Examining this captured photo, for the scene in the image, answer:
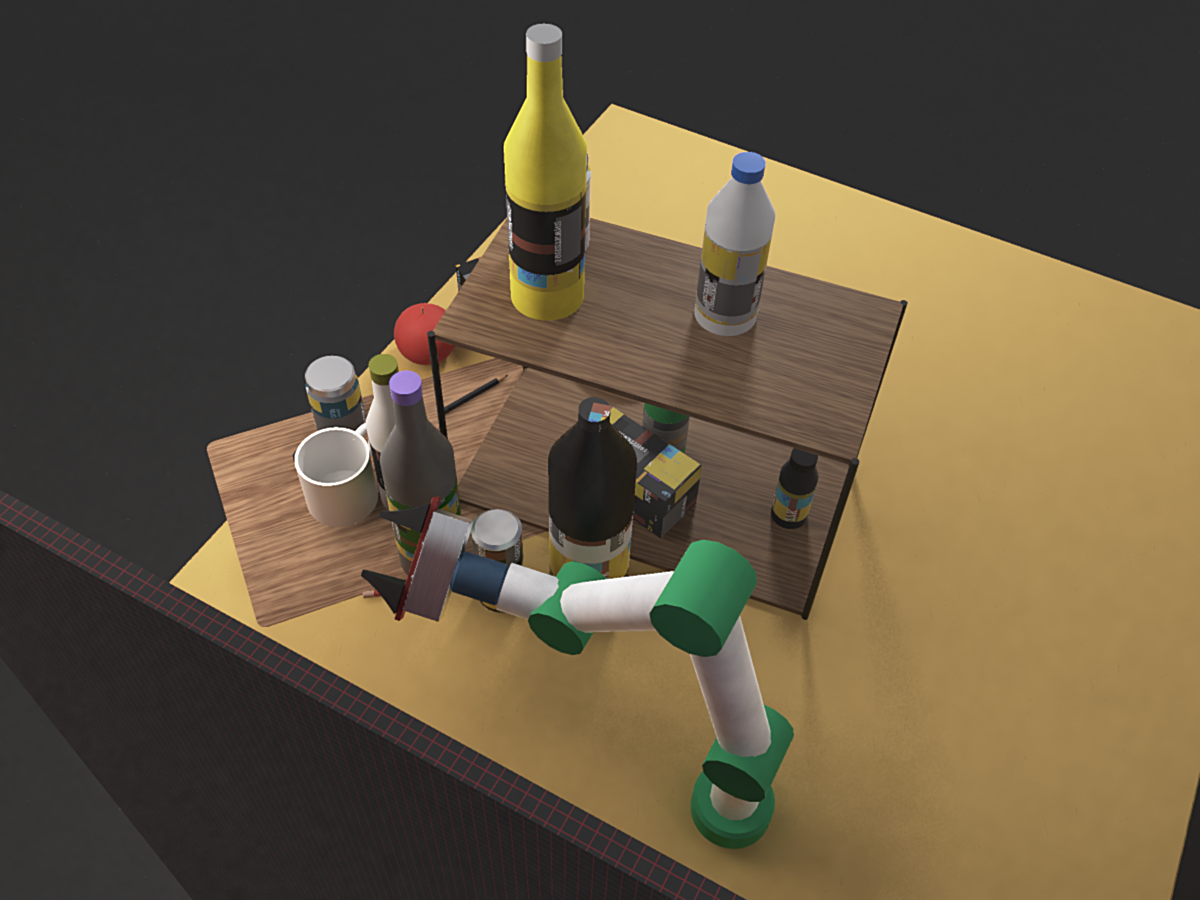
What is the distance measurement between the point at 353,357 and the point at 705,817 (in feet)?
5.224

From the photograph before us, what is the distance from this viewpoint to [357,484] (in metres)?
1.317

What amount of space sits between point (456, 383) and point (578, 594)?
1.695ft

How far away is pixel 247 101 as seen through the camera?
9.926 feet

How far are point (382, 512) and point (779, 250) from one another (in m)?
0.809

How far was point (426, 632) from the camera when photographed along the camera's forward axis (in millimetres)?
1277

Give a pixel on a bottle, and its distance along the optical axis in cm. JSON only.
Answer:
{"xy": [795, 490], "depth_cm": 130.7}

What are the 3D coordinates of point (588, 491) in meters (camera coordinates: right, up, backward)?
(-0.011, -0.040, -1.108)

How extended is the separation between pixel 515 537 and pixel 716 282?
33.2 centimetres

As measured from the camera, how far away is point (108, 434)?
2327 millimetres

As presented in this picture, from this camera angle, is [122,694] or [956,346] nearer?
[122,694]

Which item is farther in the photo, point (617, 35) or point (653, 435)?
point (617, 35)

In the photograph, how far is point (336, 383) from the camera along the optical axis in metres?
1.368

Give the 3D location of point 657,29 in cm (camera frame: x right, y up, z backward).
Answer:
(16.3, 119.4, -328.5)

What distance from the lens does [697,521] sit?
137.0cm

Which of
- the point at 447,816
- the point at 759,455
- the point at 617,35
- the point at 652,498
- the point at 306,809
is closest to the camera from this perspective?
the point at 447,816

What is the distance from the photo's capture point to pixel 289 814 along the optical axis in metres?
0.975

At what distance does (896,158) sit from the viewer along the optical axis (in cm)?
294.8
